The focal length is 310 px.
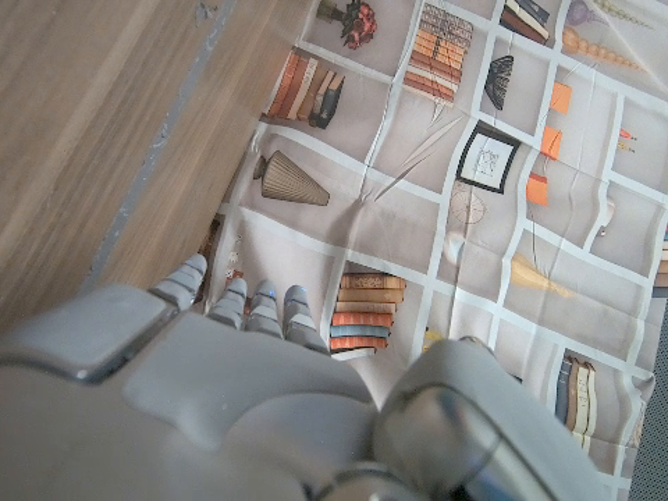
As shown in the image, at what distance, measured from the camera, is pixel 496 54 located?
668mm

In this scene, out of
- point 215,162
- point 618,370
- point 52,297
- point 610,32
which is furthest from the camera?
point 610,32

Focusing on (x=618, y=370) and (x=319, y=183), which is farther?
(x=618, y=370)

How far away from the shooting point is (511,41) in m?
0.681

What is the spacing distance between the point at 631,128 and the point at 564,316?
0.398 m

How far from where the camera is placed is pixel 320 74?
57.6 cm

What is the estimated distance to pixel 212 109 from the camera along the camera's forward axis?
1.011 feet

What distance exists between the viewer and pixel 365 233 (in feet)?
1.804

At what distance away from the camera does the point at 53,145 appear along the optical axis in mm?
132

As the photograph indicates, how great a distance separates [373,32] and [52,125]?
2.031ft

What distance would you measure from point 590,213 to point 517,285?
8.60 inches

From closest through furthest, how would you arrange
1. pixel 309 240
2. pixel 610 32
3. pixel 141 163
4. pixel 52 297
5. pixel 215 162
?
1. pixel 52 297
2. pixel 141 163
3. pixel 215 162
4. pixel 309 240
5. pixel 610 32

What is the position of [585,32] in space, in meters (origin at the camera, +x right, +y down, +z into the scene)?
(0.512, -0.415, 0.724)

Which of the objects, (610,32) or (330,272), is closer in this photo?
(330,272)

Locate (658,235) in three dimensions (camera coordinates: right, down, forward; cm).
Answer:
(64.4, -2.5, 70.7)

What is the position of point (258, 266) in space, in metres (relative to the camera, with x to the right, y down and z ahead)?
(-0.125, 0.024, 0.489)

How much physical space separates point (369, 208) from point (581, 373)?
0.496 metres

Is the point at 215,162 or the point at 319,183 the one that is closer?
the point at 215,162

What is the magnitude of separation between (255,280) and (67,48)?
385mm

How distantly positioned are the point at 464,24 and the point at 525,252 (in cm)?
43.0

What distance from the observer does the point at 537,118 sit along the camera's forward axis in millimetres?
672

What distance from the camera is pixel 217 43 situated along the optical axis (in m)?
0.264

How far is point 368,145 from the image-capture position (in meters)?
0.575
